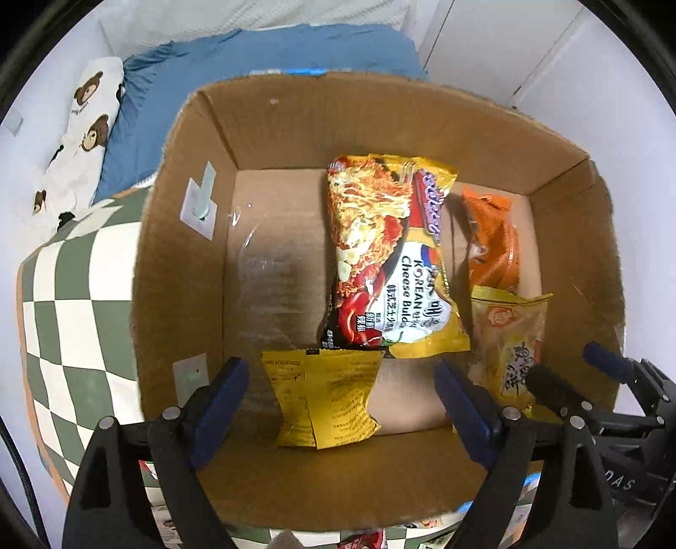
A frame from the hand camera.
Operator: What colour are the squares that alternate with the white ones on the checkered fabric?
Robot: Green
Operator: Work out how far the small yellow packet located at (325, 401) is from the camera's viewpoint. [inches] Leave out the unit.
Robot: 6.2
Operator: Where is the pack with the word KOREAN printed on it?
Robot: It is inside the cardboard box.
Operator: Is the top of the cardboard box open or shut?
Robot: Open
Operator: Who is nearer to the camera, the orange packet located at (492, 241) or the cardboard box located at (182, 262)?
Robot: cardboard box
